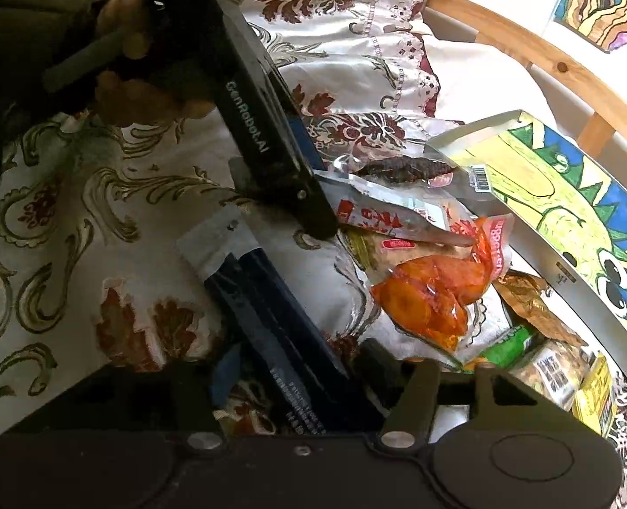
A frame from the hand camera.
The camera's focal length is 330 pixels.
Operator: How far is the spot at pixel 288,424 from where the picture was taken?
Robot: Around 13.5 cm.
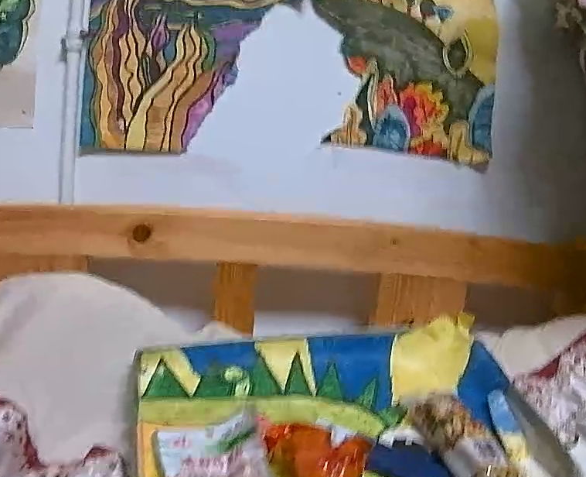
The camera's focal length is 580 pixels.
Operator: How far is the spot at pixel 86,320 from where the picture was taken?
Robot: Around 52.6 cm.
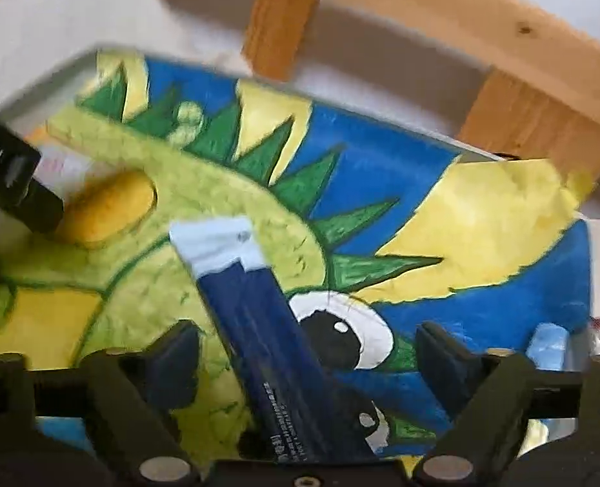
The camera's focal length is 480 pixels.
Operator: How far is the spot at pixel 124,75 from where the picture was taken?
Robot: Around 32.1 cm.
